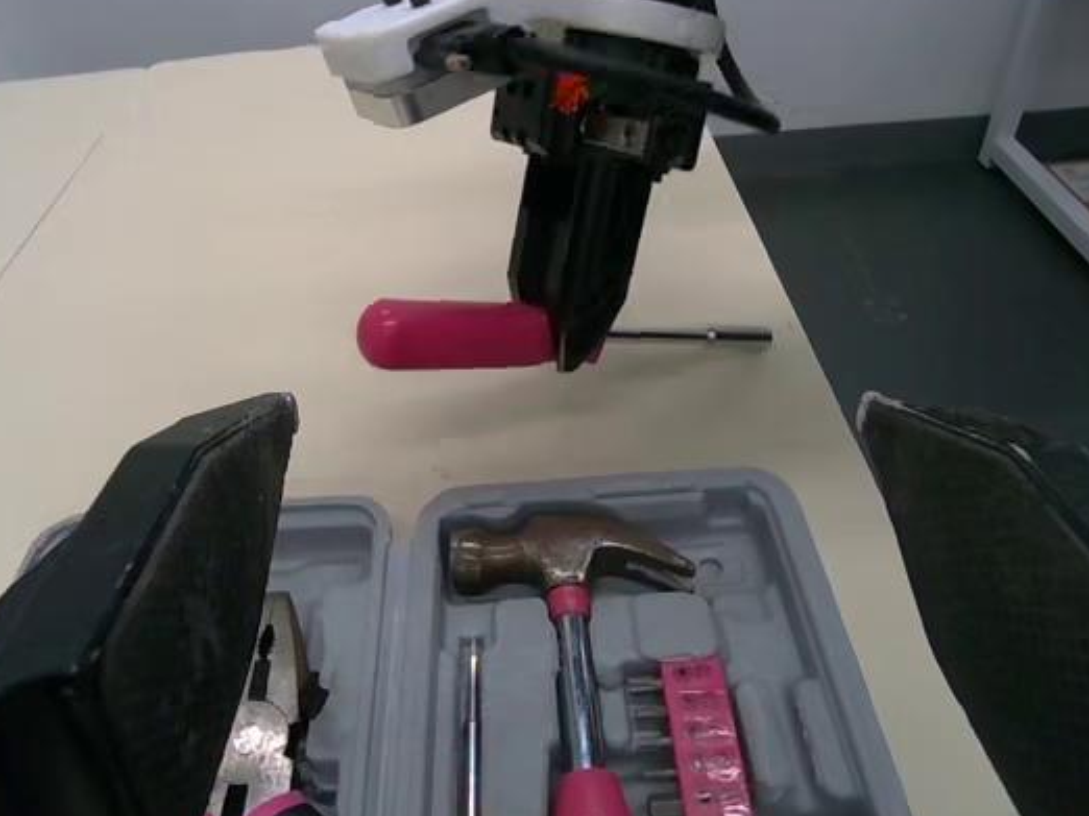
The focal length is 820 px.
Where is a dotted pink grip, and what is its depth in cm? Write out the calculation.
Position in the image: (704, 729)
Edge pixels: (674, 756), (739, 745)
Size in the image = √((739 - 674)² + (756 - 745)²) = 66 px
Real size ≈ 1.6 cm
Depth = focal length × real size / size in the image = 820 × 1.6 / 66 = 19.9 cm
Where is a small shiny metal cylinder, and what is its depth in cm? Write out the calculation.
Position in the image: (578, 702)
Edge pixels: (569, 614), (584, 767)
Size in the image = √((584 - 569)² + (767 - 614)²) = 154 px
Real size ≈ 4.0 cm
Depth = focal length × real size / size in the image = 820 × 4.0 / 154 = 21.3 cm
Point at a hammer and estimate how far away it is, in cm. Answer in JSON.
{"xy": [555, 556], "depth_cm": 24.7}
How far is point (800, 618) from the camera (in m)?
0.226
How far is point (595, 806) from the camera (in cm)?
19.3
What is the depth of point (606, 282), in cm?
26.6
